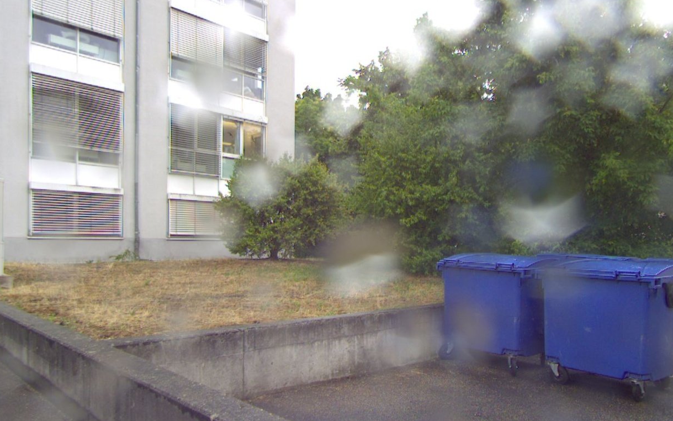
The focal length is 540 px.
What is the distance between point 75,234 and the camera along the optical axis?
15.8 metres

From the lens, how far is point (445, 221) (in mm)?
12264

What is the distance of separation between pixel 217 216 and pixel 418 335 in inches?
441

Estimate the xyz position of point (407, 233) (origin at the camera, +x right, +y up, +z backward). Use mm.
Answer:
(1538, -496, -11881)

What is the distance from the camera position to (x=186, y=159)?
1881cm

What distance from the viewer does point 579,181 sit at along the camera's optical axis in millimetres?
11346

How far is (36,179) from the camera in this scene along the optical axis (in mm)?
14857

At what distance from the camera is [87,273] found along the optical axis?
405 inches

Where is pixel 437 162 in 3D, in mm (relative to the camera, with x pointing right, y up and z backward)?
(2099, 942, -11509)

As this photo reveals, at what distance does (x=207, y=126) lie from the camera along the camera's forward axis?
2004 cm

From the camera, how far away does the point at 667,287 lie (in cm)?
556

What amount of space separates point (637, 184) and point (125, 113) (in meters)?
14.2

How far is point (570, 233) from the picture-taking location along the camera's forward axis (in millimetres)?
11291

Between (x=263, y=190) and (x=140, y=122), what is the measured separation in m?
4.88

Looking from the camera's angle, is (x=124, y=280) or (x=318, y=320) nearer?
(x=318, y=320)

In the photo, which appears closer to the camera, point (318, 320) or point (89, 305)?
point (318, 320)

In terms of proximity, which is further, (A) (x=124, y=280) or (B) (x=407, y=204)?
(B) (x=407, y=204)

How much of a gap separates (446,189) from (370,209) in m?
1.86

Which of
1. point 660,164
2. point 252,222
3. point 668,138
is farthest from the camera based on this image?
point 252,222

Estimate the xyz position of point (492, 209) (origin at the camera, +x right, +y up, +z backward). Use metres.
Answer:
(3.10, 0.02, -10.98)

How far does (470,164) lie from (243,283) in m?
5.14

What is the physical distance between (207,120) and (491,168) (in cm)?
1079

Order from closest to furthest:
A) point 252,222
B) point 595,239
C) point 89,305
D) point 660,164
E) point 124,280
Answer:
point 89,305
point 124,280
point 595,239
point 660,164
point 252,222
